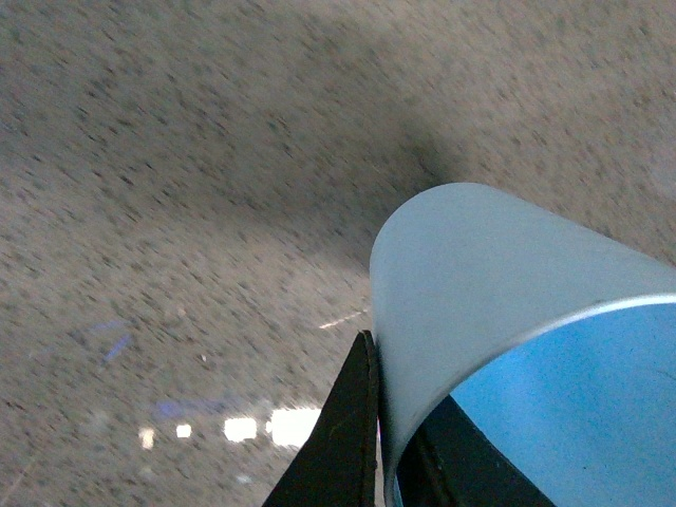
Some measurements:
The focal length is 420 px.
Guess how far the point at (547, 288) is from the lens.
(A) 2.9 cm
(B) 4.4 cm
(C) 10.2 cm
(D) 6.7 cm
D
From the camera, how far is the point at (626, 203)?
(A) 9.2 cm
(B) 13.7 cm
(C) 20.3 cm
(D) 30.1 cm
C
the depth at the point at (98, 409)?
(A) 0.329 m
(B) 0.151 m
B
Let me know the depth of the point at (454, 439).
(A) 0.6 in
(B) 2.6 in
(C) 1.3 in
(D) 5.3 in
B
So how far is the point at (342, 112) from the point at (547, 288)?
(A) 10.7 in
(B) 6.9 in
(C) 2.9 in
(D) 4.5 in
D
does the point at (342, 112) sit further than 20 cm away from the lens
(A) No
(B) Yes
A
